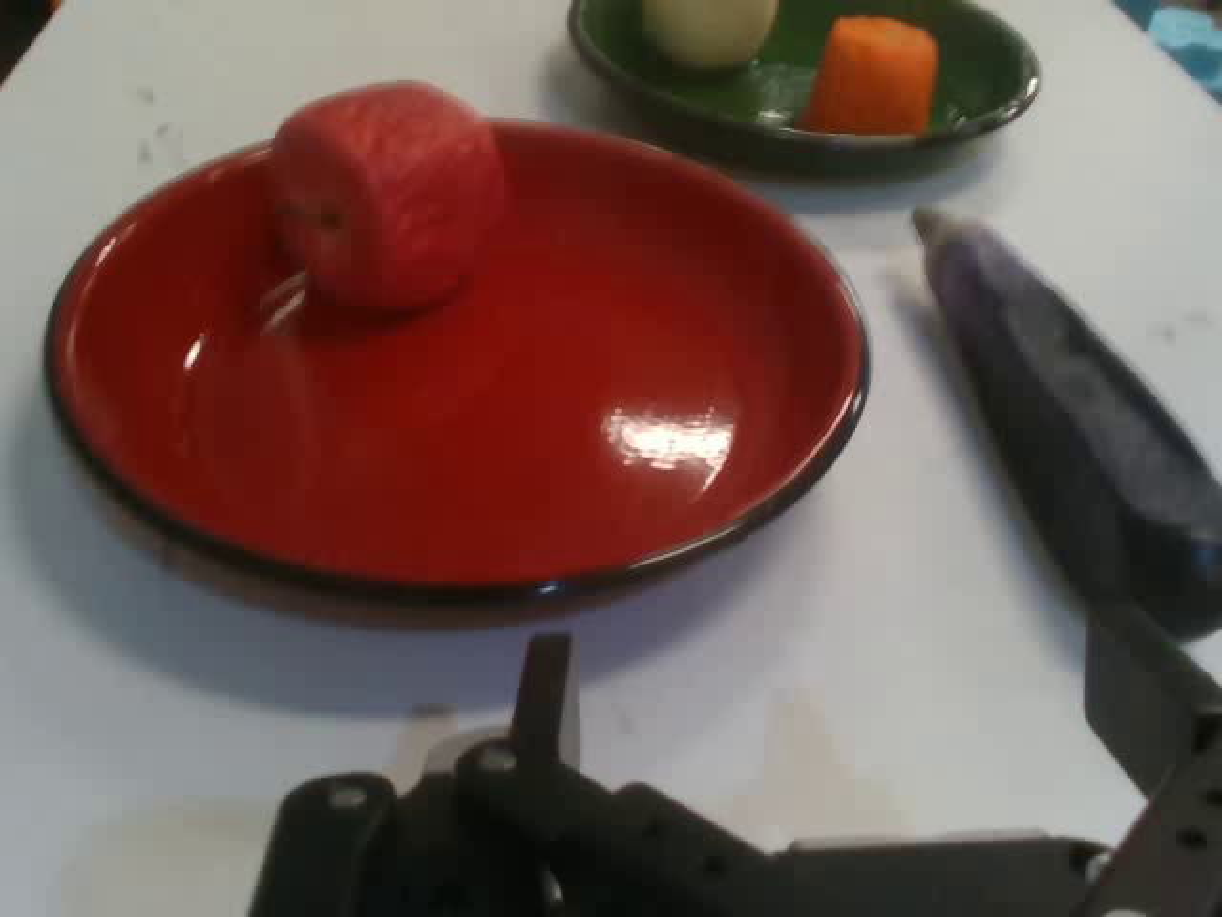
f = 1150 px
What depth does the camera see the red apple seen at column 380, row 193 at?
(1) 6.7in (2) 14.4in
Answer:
(2) 14.4in
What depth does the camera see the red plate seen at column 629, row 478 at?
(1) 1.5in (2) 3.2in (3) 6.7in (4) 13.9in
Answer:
(4) 13.9in
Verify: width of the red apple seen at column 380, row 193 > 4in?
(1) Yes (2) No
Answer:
(2) No
